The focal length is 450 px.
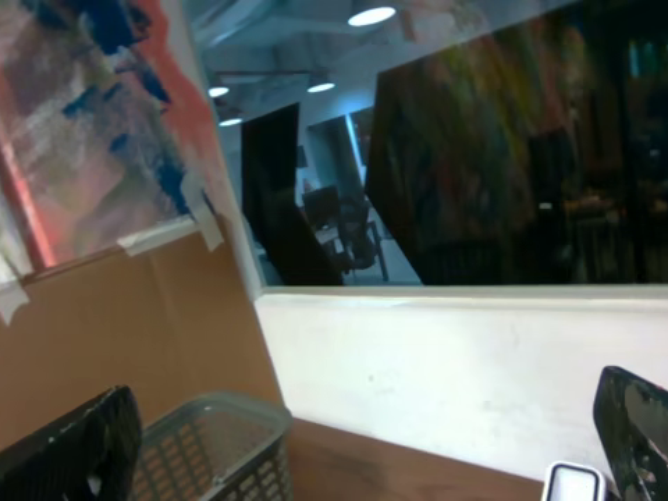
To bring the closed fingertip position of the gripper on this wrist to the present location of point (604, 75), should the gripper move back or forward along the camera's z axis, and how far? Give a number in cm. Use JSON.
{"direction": "forward", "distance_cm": 58.0}

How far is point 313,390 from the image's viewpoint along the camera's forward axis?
120.7cm

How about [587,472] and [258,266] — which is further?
[258,266]

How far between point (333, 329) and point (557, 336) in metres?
0.514

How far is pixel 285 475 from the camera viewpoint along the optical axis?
0.744 metres

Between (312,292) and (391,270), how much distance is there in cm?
21.8

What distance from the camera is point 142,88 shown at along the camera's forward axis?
1.027 m

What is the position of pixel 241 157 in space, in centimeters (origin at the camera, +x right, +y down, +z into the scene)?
(-23.2, -23.5, 115.7)

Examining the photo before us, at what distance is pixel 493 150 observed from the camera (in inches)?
31.46

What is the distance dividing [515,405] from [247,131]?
2.794ft

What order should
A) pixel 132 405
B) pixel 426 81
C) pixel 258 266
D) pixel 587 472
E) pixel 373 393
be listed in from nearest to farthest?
pixel 132 405 < pixel 587 472 < pixel 426 81 < pixel 373 393 < pixel 258 266

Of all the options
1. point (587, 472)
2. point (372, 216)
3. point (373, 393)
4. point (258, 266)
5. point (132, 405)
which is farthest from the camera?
point (258, 266)

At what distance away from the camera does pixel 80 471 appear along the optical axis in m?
0.078

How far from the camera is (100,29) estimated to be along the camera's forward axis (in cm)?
97.8

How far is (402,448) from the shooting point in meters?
1.031

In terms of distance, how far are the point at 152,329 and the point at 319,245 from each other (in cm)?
40.9

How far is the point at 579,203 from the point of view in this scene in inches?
28.90

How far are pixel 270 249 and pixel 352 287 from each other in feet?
0.837

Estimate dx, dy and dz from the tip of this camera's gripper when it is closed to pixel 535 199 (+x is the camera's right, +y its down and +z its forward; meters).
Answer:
(0.350, -0.124, 0.680)

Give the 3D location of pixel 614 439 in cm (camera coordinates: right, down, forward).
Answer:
(5.4, 3.6, 8.3)

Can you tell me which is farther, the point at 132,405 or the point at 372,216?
the point at 372,216

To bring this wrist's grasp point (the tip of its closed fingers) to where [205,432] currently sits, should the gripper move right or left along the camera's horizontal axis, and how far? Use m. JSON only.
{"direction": "left", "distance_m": 0.256}

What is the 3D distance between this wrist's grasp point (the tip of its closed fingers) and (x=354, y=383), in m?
1.039

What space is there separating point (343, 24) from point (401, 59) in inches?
6.19

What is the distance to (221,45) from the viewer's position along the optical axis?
1.111m

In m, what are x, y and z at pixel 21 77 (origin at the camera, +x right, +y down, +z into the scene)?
(-0.588, -0.327, 0.874)
